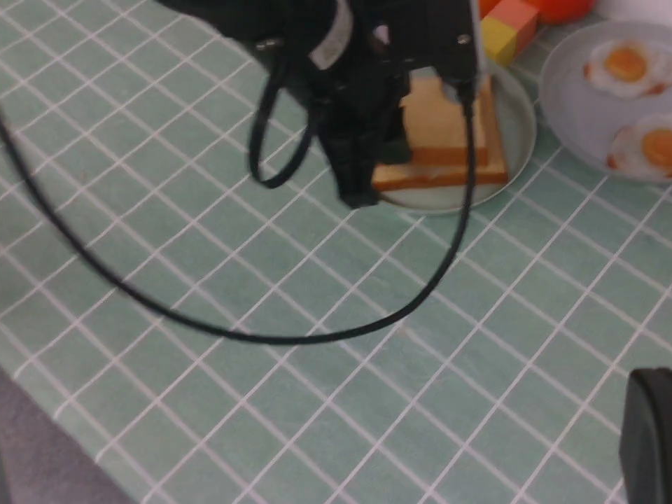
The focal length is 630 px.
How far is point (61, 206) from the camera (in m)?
0.560
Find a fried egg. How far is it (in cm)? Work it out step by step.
Pixel: (631, 71)
Endpoints: (591, 52), (667, 87)
Span in pixels = sqrt((667 - 591)**2 + (87 - 52)**2) = 84 px
True span ~ 7.9 cm
Depth = focal length * true span / span in pixels = 630 * 7.9 / 84 = 59.2 cm
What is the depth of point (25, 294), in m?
0.521
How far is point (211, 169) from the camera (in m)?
0.577
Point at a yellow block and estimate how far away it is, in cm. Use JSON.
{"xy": [500, 36], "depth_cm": 60.0}
